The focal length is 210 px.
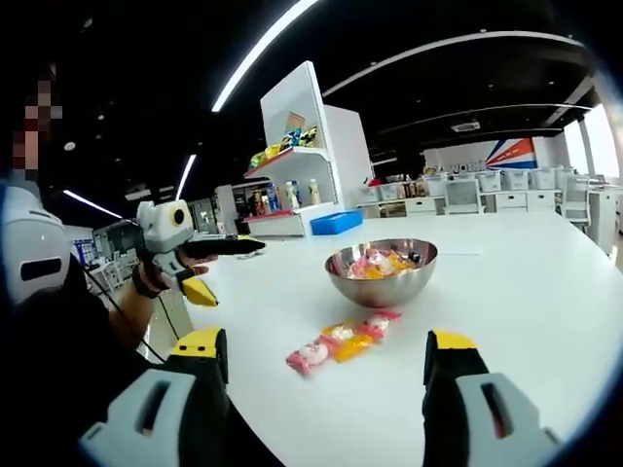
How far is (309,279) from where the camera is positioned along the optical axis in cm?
54.3

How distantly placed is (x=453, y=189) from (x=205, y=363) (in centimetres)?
249.7

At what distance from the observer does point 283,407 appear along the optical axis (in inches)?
6.46

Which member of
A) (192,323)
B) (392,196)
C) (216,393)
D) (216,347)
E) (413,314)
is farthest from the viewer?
(392,196)

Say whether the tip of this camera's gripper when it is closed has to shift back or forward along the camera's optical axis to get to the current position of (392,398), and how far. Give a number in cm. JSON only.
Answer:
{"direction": "forward", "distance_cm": 2.4}

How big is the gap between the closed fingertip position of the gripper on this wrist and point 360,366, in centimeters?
14.3

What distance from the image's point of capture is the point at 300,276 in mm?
575

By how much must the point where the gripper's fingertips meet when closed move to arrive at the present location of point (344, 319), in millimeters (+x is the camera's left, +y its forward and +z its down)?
(-28, 199, 90)

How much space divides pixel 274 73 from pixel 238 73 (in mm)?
780

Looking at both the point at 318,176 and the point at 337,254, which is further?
the point at 318,176

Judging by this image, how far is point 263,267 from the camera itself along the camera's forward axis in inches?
29.51

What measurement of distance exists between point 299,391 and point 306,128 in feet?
5.083

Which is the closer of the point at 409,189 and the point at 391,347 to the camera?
the point at 391,347

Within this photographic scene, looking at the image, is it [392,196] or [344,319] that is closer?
[344,319]

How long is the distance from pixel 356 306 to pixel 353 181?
10.304 ft

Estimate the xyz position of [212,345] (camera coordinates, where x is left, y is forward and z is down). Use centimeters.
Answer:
(5.2, 7.9, 5.4)

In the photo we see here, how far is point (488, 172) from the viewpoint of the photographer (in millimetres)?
1577

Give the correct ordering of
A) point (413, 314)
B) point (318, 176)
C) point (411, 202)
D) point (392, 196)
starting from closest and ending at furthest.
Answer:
1. point (413, 314)
2. point (318, 176)
3. point (411, 202)
4. point (392, 196)

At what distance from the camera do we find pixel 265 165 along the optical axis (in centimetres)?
136.0

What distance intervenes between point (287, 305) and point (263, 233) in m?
1.192

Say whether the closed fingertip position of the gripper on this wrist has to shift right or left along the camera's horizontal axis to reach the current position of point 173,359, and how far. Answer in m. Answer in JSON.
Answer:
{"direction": "left", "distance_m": 0.077}

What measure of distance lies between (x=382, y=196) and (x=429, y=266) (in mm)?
2709

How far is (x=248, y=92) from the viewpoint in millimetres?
2484

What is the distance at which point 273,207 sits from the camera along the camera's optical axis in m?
1.390

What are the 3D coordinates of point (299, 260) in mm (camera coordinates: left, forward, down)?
(79, 750, 95)

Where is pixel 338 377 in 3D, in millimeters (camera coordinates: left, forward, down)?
(-21, 203, 172)

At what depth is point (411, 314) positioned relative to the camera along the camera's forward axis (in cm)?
29.2
